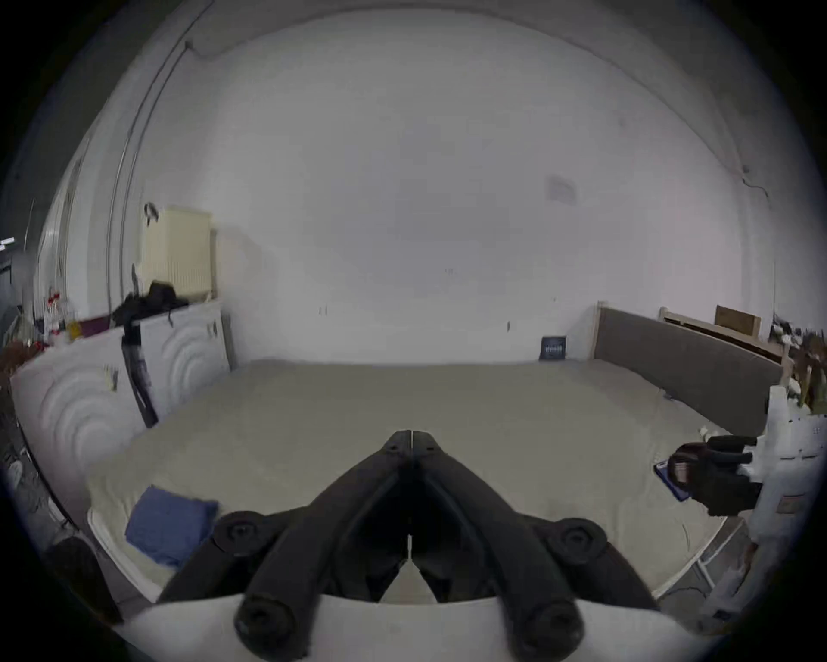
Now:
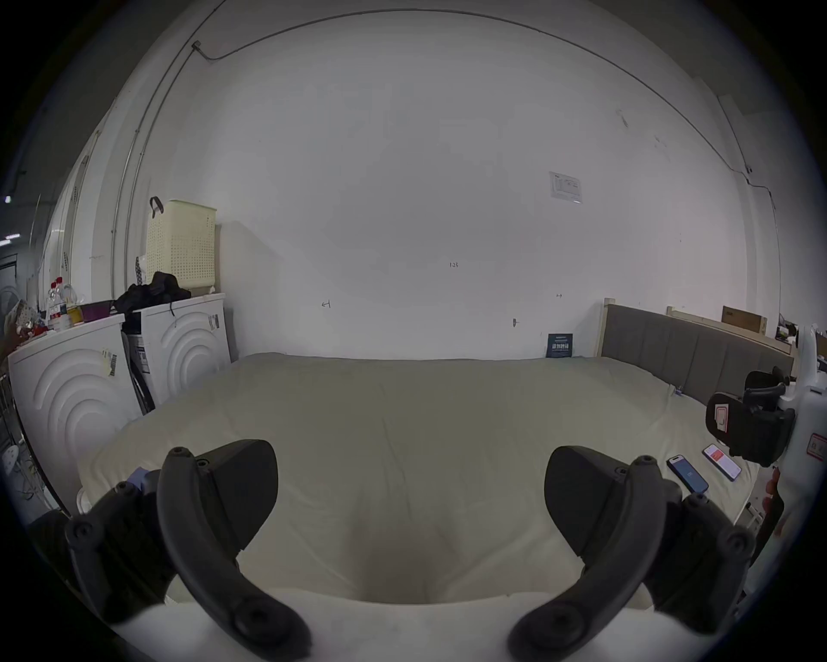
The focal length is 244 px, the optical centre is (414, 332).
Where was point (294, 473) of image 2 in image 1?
[301, 483]
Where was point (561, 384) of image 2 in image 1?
[553, 388]
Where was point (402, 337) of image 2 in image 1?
[398, 341]
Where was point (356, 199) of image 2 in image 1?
[352, 205]
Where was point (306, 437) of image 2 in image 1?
[309, 447]
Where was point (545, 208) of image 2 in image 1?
[539, 213]
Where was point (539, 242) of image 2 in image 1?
[533, 247]
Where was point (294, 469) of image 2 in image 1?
[301, 479]
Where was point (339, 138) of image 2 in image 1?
[334, 143]
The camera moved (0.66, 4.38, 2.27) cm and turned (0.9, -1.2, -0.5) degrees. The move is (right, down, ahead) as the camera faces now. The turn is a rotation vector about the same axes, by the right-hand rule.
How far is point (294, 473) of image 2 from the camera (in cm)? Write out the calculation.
Same point in image 1: (301, 483)
Lens distortion: too large to triangulate
Estimated depth ≈ 41.3 cm
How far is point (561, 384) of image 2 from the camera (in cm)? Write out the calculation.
Same point in image 1: (553, 388)
Lens distortion: too large to triangulate
Estimated depth ≈ 85.6 cm
